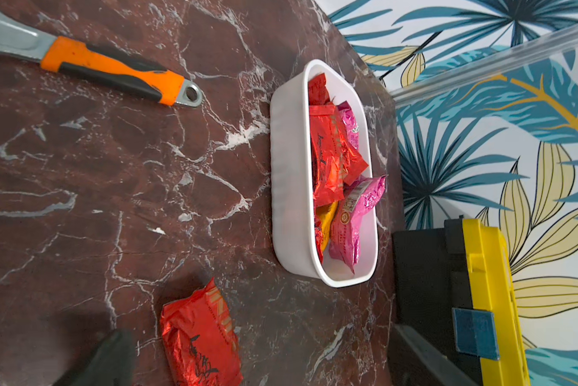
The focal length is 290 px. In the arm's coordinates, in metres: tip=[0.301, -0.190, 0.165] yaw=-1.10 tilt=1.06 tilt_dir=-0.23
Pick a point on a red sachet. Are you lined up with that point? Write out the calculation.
Red sachet: at (200, 340)
Where the gripper would land, going straight down: (90, 300)
Offset right in the picture ≈ 0.075 m
Offset up in the picture ≈ -0.033 m
Picture right, in the arm's axes = (cos(yaw), sin(yaw)) = (cos(-1.10), sin(-1.10)) = (0.454, -0.891)
Picture up, in the arm's axes = (-sin(yaw), cos(yaw)) = (0.891, 0.454)
Move = offset right × picture right + offset up × picture up = 0.075 × (0.454, -0.891) + (-0.033) × (0.891, 0.454) = (0.005, -0.082) m
New position = tip + move = (0.301, -0.190) + (0.005, -0.082) = (0.306, -0.272) m
Distance to move = √(0.005² + (-0.082)²) = 0.082 m
Lined up (within 0.02 m)? 0.082 ≥ 0.02, so no
